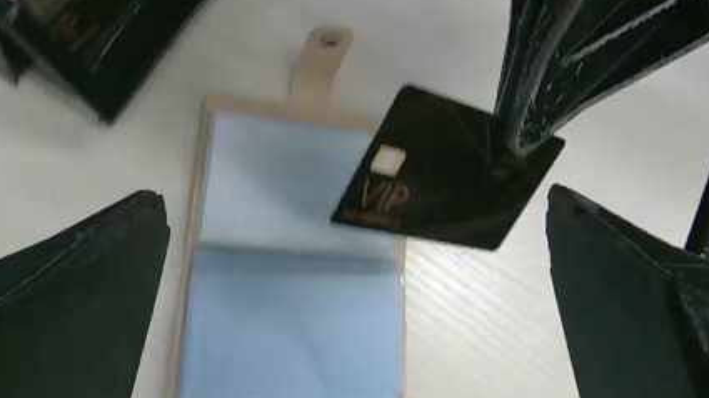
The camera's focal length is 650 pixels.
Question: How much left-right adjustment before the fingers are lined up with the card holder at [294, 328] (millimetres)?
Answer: 26 millimeters left

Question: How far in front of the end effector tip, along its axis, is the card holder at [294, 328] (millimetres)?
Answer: about 35 millimeters

